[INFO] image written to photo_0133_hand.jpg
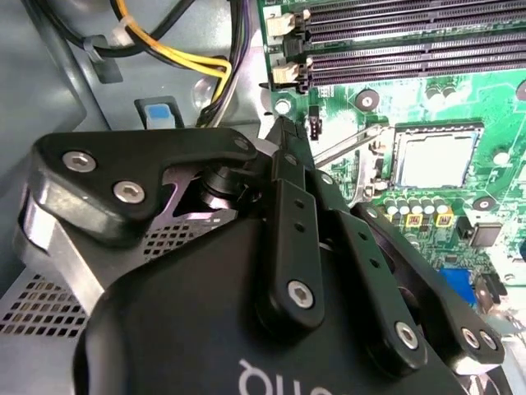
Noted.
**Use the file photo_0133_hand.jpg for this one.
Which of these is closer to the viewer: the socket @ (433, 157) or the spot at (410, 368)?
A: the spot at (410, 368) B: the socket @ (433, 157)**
A

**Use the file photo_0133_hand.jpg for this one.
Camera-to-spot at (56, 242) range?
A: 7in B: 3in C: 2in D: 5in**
B

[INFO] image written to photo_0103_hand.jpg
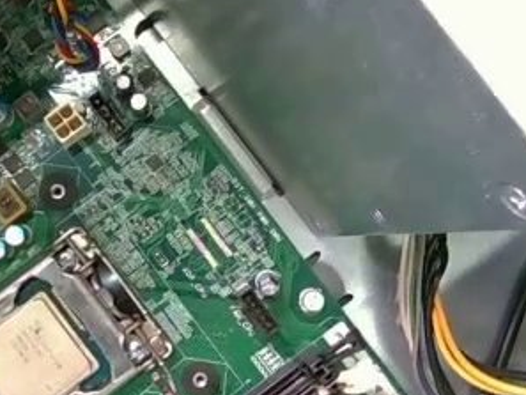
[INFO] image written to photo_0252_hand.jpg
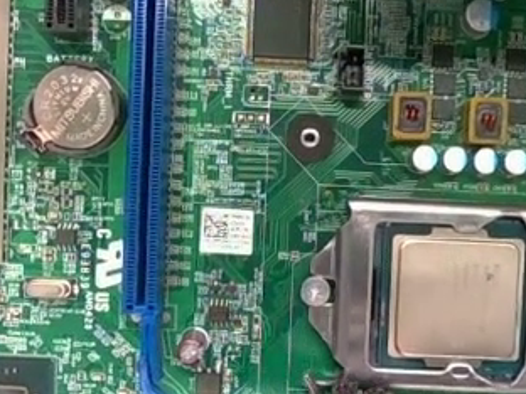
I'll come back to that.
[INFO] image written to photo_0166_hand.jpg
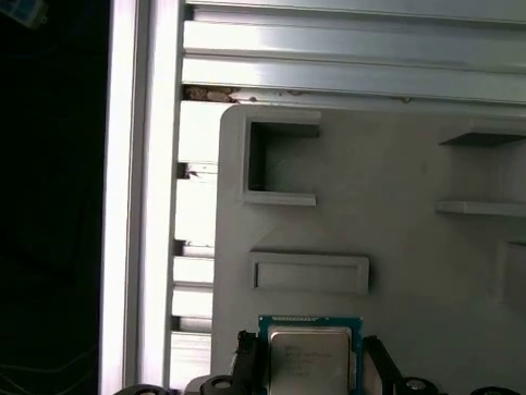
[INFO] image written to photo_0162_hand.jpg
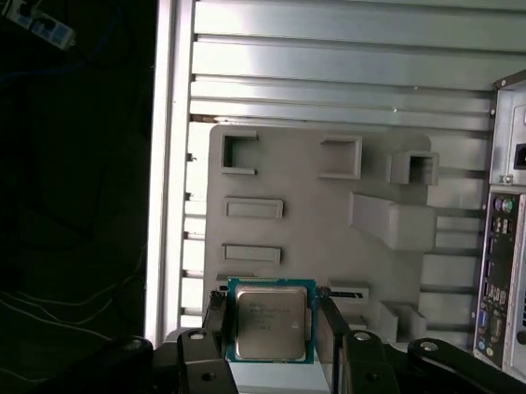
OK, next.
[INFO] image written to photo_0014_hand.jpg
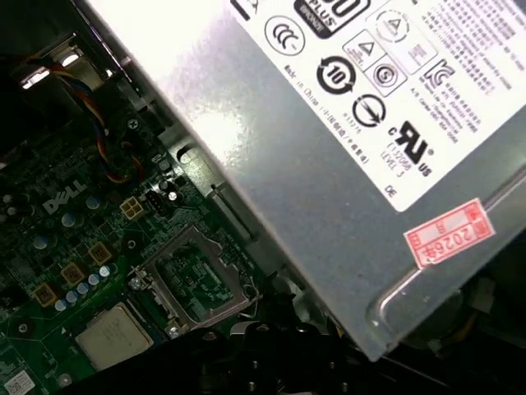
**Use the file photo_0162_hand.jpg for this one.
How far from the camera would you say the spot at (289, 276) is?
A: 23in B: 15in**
B

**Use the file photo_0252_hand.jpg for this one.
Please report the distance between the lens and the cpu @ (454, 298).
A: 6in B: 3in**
A

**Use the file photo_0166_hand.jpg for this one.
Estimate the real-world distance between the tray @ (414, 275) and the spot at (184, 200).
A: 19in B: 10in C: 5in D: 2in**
C

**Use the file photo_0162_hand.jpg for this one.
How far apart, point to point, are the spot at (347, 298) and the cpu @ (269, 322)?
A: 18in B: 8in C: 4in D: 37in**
B

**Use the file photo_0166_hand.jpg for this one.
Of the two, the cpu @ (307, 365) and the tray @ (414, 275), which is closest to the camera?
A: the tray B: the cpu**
B

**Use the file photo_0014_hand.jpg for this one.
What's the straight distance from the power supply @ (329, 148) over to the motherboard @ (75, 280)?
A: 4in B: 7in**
B

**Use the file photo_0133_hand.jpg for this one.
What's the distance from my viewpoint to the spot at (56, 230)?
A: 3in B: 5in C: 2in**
A

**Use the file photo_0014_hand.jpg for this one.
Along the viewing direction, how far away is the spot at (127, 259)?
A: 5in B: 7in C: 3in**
B

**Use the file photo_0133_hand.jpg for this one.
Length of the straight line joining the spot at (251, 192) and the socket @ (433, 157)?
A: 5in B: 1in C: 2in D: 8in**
A

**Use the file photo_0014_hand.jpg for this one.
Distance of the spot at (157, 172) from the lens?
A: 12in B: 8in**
B

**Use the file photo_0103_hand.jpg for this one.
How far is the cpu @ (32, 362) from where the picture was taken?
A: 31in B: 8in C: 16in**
B

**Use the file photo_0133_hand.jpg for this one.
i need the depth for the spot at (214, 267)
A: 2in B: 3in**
B

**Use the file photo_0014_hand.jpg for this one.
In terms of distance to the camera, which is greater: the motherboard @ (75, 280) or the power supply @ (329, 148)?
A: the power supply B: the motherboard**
B

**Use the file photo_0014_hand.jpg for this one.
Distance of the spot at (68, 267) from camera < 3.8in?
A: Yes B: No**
B

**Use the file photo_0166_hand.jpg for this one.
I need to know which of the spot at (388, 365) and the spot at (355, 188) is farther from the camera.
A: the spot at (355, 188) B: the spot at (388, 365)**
A

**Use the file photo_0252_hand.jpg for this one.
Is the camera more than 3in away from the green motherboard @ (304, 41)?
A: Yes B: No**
A

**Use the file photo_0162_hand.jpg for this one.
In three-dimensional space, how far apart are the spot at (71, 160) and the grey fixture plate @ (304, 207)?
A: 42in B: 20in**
A

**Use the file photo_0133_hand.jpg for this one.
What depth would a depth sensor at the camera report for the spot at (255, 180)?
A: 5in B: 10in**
A

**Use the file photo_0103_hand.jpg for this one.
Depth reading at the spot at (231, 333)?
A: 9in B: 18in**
A

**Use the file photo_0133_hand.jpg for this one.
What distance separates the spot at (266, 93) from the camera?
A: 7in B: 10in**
A

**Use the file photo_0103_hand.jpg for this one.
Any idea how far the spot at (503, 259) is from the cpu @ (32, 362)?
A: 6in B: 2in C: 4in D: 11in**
A

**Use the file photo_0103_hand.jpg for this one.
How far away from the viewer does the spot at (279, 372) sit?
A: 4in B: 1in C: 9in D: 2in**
C

